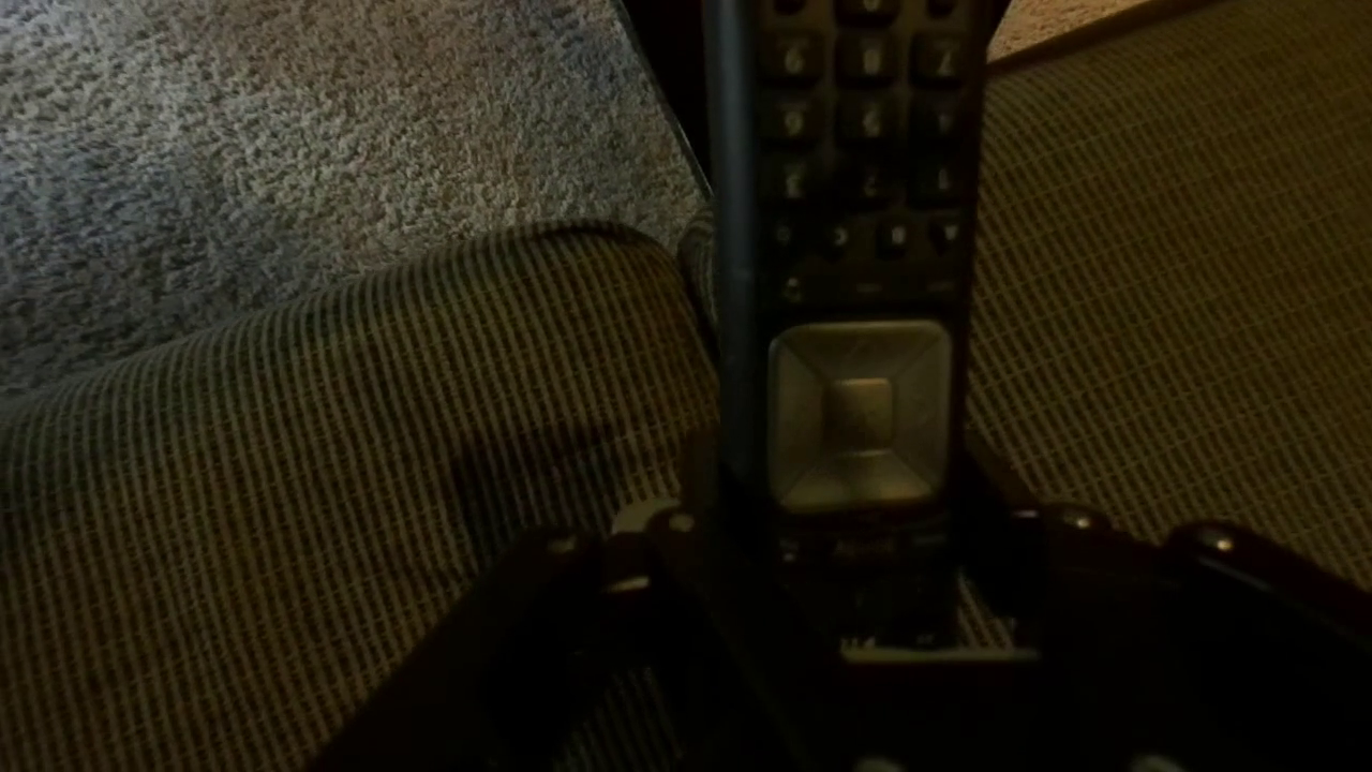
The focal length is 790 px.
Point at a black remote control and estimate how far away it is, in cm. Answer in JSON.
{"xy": [845, 76], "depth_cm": 12.7}
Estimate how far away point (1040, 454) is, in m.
0.268
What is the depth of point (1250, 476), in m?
0.269
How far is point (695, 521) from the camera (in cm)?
12.6
